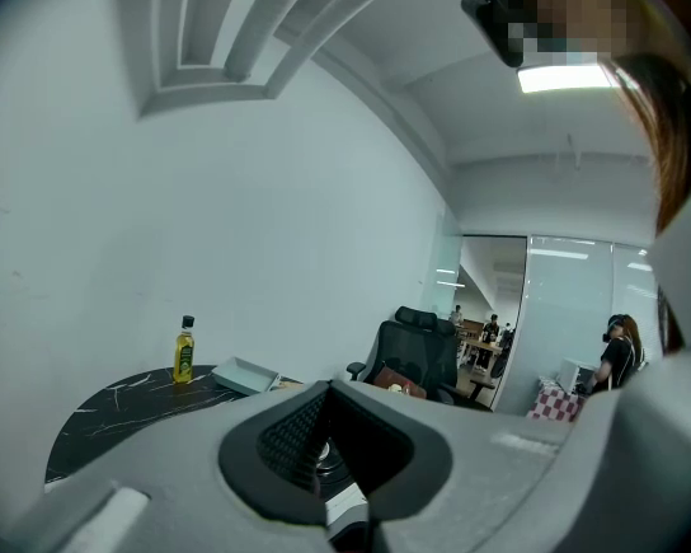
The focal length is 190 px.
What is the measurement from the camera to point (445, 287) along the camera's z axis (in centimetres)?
235.9

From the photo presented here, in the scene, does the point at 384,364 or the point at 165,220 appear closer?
the point at 165,220

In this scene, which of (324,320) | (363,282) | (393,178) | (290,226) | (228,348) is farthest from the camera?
(393,178)

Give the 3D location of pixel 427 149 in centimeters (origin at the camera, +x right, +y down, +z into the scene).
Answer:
(107.0, -164.5, 216.3)

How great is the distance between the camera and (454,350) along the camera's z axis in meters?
1.606

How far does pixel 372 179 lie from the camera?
1347 mm

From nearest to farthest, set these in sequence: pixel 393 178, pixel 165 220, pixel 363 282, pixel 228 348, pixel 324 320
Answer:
pixel 165 220 → pixel 228 348 → pixel 324 320 → pixel 363 282 → pixel 393 178

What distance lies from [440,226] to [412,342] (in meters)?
1.441

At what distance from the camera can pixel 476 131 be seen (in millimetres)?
2018

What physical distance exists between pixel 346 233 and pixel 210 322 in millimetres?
921

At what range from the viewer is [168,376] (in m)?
0.406

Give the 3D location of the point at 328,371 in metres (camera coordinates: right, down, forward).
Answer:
(-0.114, 0.665, 1.238)

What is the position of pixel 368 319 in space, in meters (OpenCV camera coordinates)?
(0.185, 0.336, 1.466)

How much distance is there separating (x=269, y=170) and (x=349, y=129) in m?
0.715

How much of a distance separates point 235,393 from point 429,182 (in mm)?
2449

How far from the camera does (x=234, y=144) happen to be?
725 millimetres

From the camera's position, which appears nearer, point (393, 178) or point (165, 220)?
point (165, 220)

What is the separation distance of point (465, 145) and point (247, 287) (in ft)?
11.214

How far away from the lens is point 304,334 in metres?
1.082

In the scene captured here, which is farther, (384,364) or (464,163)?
(464,163)

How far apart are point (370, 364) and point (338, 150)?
1595 millimetres

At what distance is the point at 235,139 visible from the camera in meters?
0.723

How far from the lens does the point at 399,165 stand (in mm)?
1566
